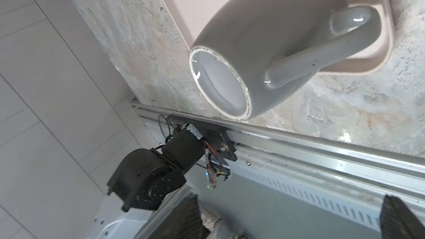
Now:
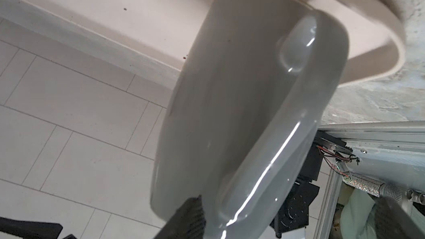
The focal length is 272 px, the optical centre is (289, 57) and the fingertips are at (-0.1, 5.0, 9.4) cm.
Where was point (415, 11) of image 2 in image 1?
[399, 45]
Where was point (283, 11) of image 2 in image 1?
out of view
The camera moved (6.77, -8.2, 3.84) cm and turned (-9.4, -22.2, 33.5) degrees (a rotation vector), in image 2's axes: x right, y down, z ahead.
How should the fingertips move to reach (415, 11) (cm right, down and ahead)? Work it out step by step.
Match in image 1: (399, 45)
Lens distortion: small
With the camera's turn undone = (399, 45) rotated by (9.4, 22.2, -33.5) degrees = (504, -124)
Parallax in y = -124 - 11 = -135 px
Pixels from centre = -124 - 57 = -181 px
Depth = (focal length * move down - pixels from centre * move ahead) / parallax = (272 * (-8.2) - (-181) * 3.84) / (-135) = (-2230.4 - (-695.04)) / (-135) = -1535.36 / (-135) = 11.4 cm
Right of the camera = (x - centre x) * depth / focal length = (415 - 289) * 11.4 / 272 = 5.3 cm
Down from the camera = (y - centre y) * depth / focal length = (11 - 57) * 11.4 / 272 = -1.9 cm
Offset = (right, down, depth) - fingertips = (5.3, -1.9, 11.4) - (-0.1, 5.0, 9.4) = (5.4, -6.9, 2.0) cm
If I closed now, would that point be between the fingertips? no
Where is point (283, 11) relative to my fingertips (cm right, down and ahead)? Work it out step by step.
Match in image 1: out of view, so can't triangulate
Estimated depth ~ 12.3 cm
Right of the camera ~ -0.3 cm
Down from the camera ~ -1.9 cm
Offset = (right, down, depth) - fingertips = (-0.3, -1.9, 12.3) - (-0.1, 5.0, 9.4) = (-0.2, -6.9, 2.9) cm
If I closed now, would that point be between the fingertips? no
